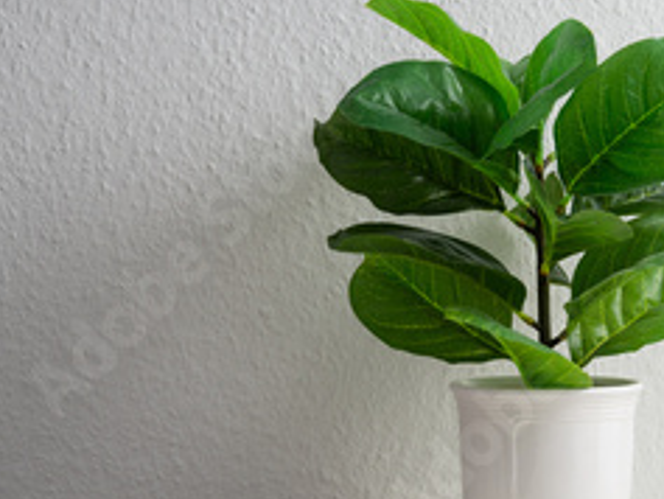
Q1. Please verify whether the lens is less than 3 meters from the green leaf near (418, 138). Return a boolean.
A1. True

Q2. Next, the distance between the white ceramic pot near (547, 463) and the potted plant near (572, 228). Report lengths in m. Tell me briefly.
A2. Around 0.18 meters.

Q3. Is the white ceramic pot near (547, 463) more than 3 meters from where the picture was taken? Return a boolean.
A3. False

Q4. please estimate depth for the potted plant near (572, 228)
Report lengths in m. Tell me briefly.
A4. That's 1.72 meters.

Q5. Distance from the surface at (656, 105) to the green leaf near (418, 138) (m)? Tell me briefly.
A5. Looks like 0.17 meters.

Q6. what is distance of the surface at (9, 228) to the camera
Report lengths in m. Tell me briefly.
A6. That's 1.88 meters.

